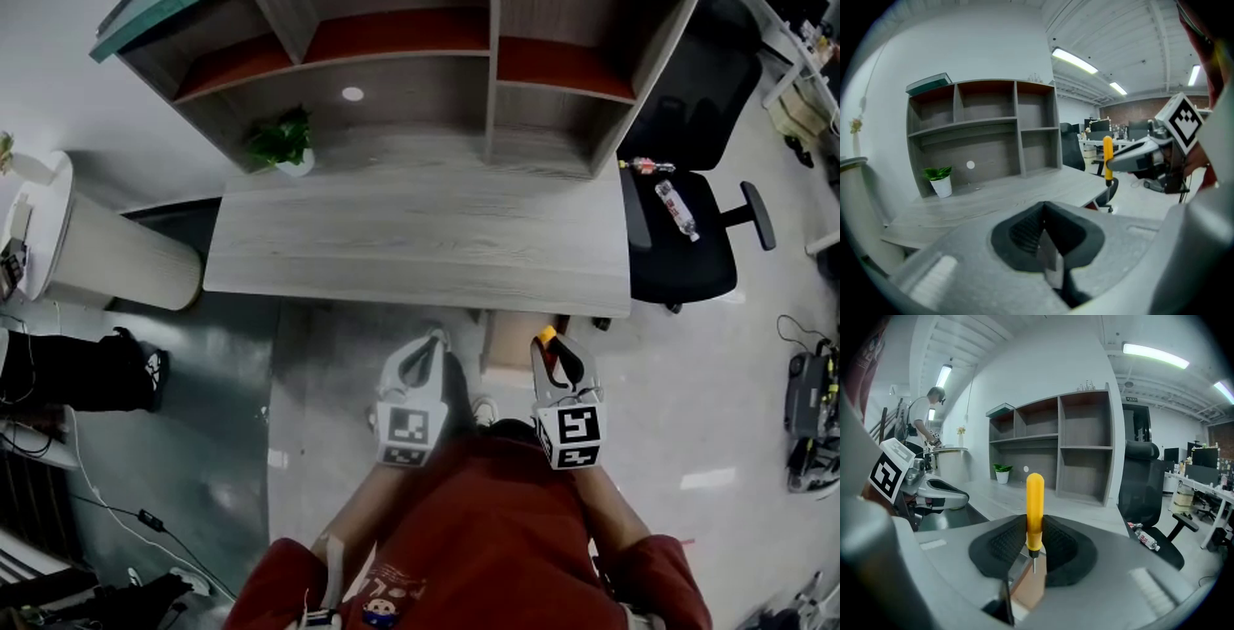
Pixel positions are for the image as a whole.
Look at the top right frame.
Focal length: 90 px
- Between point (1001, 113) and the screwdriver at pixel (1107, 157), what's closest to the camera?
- The screwdriver at pixel (1107, 157).
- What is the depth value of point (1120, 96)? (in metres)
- ~3.063 m.
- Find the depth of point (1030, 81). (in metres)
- ~0.488 m.
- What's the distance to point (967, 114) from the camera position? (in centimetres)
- ~43.1 cm.
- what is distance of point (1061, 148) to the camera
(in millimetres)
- ~605 mm.
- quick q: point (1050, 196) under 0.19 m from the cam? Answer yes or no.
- No.
